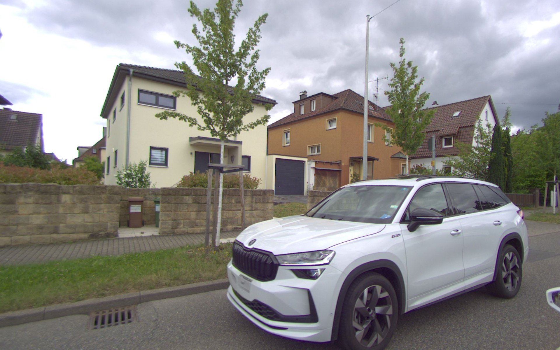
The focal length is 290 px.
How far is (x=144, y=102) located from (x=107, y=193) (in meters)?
9.30

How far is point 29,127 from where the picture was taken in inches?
1341

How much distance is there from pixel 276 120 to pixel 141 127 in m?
15.9

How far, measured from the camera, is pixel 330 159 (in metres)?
21.2

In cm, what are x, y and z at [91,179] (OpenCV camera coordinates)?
(-583, 7, 878)

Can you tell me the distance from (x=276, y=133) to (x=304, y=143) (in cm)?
448

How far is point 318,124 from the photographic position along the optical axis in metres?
23.2

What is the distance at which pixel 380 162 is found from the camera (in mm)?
24503

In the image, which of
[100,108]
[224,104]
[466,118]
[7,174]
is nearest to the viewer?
[224,104]

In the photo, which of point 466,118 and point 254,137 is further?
point 466,118

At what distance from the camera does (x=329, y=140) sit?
22270 mm

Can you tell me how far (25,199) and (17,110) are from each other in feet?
131

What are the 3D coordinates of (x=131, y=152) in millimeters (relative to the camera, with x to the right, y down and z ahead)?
(-7745, -1197, 14785)

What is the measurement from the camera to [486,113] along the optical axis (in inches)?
1170

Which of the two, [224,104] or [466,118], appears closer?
[224,104]

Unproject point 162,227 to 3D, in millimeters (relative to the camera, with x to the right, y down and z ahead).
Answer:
(-3329, 1337, 7993)

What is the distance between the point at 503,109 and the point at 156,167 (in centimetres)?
2235

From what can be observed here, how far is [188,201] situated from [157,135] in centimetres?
869

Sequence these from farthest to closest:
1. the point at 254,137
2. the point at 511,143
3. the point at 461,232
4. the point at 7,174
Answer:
the point at 511,143 → the point at 254,137 → the point at 7,174 → the point at 461,232

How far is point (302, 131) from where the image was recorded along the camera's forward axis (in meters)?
25.0

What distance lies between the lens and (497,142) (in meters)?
18.7

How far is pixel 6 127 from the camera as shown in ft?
107

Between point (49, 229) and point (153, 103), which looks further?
point (153, 103)
